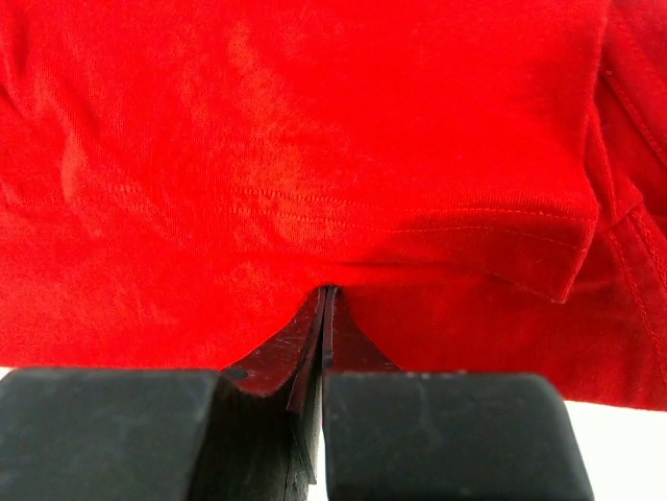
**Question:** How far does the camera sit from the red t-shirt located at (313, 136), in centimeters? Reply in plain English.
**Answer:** Close to 13.5cm.

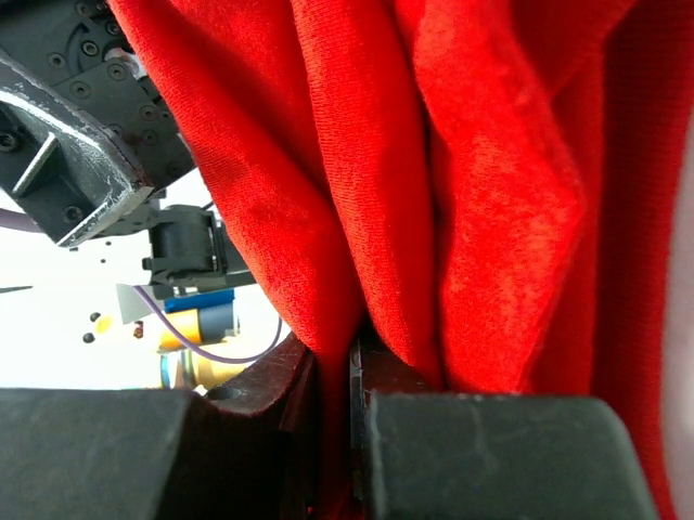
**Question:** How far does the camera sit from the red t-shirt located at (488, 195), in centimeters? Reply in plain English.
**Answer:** Close to 8.5cm.

